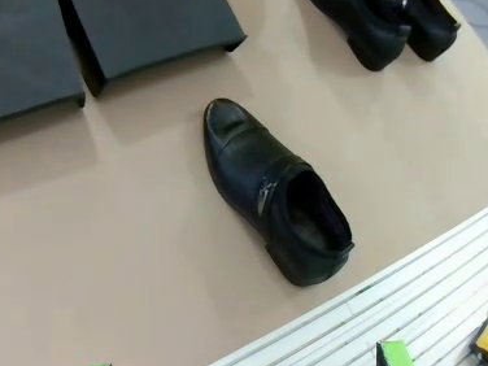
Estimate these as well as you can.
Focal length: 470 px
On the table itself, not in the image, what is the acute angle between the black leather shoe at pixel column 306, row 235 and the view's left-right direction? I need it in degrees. 55 deg
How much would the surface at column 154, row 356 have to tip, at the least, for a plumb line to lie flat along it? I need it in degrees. 90 deg
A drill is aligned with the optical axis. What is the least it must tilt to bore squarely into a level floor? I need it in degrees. 32 deg
